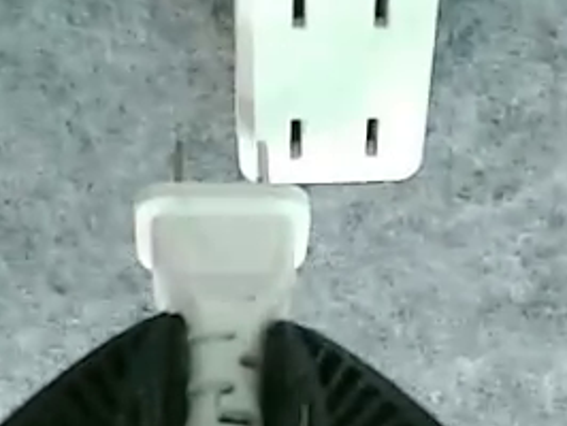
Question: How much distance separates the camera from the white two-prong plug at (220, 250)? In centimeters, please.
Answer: 13.2

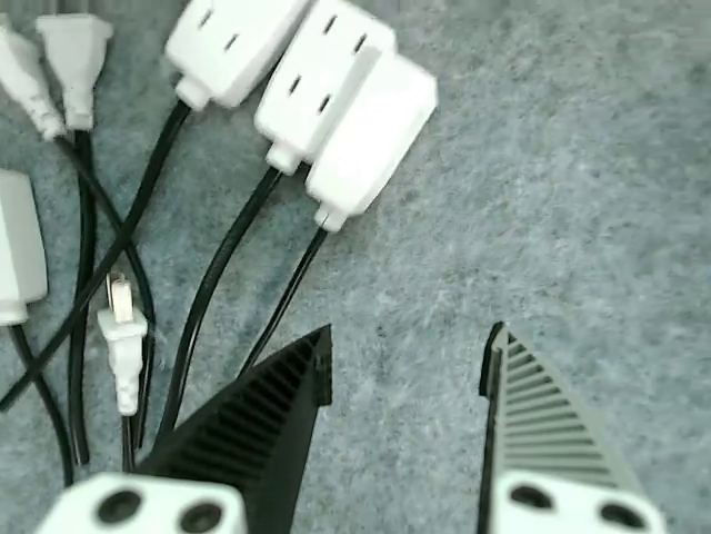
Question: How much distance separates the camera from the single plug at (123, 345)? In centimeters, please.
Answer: 17.8

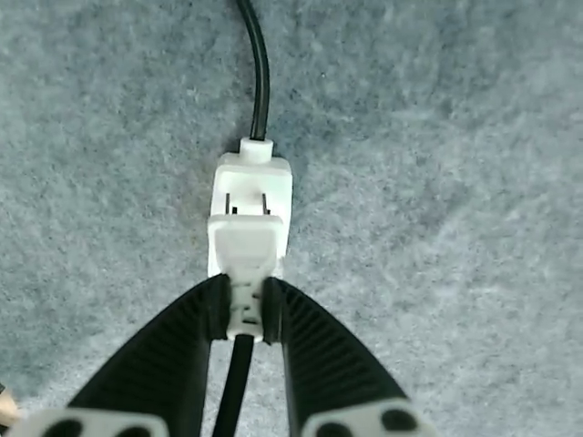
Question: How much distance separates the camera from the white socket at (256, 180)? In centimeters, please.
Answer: 14.9

